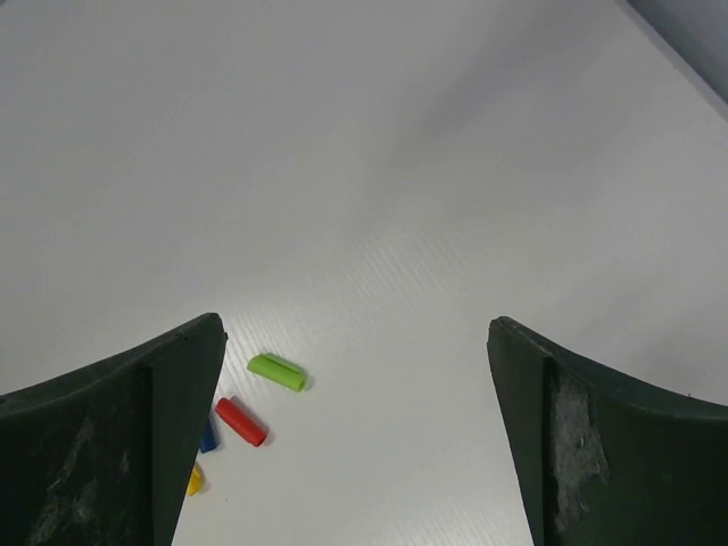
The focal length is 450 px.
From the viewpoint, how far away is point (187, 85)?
0.37 metres

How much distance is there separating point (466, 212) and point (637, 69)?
5.30 inches

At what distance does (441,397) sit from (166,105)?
12.60 inches

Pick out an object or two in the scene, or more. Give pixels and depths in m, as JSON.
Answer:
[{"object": "light green cap", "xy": [276, 371], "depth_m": 0.307}]

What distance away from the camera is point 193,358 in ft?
0.40

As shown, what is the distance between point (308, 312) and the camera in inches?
12.35

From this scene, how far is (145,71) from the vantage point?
1.256 feet

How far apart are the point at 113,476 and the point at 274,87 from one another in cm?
31.8

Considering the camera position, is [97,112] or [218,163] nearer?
[218,163]

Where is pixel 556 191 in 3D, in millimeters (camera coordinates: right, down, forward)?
(115, -49, 277)

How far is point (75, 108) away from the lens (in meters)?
0.40

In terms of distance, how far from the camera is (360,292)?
0.30 m

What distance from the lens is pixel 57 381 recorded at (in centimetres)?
8.6

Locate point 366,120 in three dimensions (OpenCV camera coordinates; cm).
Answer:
(-0.4, -10.7, 31.9)

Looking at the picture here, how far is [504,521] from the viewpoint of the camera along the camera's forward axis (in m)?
0.26

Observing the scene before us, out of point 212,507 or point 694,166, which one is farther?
point 212,507

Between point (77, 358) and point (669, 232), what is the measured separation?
17.34 inches
